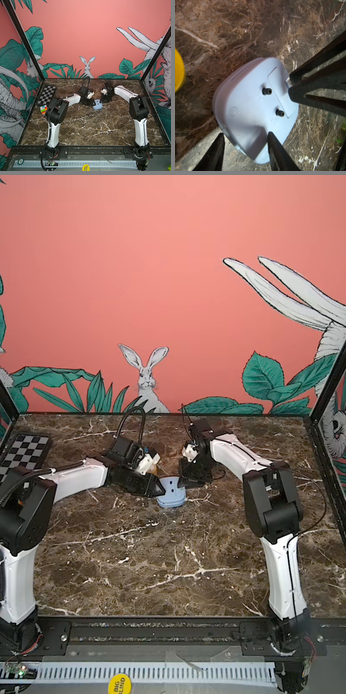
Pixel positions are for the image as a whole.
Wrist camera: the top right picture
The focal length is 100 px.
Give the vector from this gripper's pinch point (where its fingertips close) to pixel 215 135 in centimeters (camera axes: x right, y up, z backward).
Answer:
(-3.6, -0.5, -0.9)

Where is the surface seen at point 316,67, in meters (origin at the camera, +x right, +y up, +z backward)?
(0.058, 0.019, -0.113)

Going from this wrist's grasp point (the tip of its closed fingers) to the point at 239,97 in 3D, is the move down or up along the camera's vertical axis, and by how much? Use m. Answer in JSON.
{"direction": "up", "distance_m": 0.038}

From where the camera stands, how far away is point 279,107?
4.36 inches

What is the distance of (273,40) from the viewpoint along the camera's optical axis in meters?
0.159

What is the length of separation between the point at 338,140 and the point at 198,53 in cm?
47.2

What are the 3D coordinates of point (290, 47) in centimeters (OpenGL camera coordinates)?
(5.4, 6.7, -18.9)

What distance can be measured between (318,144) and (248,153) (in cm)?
25.8

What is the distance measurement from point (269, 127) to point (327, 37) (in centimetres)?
30.9

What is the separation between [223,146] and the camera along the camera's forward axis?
3.54 inches

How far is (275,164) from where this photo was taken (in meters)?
0.078

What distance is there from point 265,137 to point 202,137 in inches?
2.62

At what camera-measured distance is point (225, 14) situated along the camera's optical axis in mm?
106

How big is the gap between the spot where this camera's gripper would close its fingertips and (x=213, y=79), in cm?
6.6

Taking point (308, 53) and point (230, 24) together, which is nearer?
point (230, 24)

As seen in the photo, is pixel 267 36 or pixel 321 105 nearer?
pixel 321 105

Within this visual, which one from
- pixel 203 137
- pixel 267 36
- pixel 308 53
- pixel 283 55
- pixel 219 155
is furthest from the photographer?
pixel 308 53

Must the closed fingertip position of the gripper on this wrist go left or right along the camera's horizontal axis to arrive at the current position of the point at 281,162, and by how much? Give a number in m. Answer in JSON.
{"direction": "right", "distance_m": 0.028}

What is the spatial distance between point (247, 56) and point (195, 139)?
0.108m

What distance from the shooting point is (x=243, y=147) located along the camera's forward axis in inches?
3.25

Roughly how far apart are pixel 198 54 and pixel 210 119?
66 millimetres

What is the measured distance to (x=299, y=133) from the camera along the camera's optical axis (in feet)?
0.709

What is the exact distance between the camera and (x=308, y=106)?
0.782ft

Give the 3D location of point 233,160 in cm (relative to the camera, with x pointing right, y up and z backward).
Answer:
(-3.5, -8.9, -11.9)

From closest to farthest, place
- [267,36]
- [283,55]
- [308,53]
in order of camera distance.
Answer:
[267,36]
[283,55]
[308,53]

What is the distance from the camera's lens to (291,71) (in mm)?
194

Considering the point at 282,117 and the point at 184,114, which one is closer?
the point at 184,114
